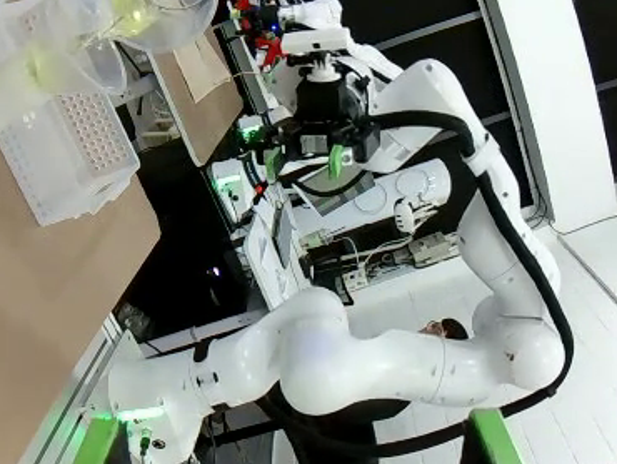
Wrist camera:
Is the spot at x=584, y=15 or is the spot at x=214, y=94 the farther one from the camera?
the spot at x=584, y=15

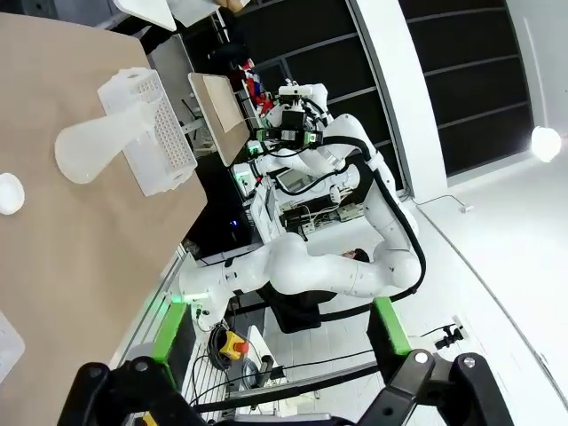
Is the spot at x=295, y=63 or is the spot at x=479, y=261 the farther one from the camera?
the spot at x=295, y=63

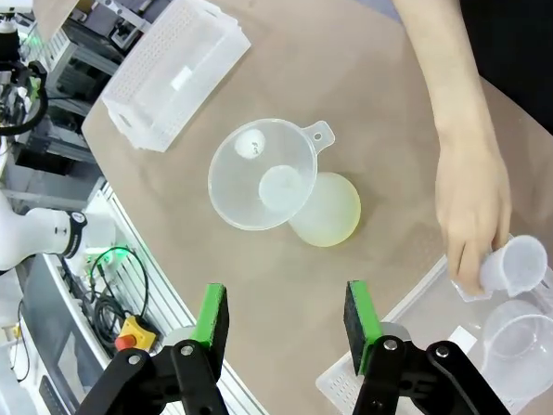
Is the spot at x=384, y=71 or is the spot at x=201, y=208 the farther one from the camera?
the spot at x=201, y=208

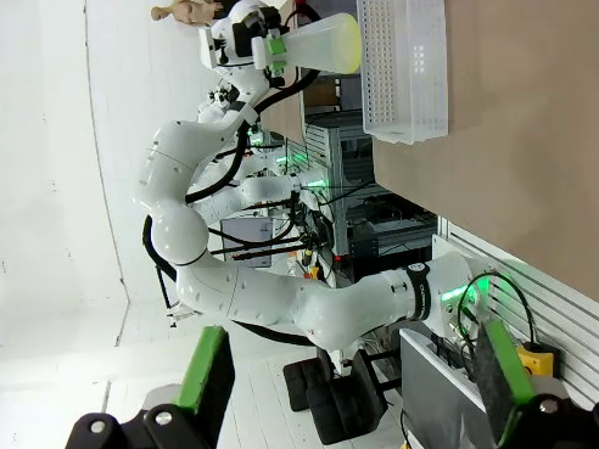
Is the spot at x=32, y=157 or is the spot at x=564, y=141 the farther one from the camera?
the spot at x=32, y=157

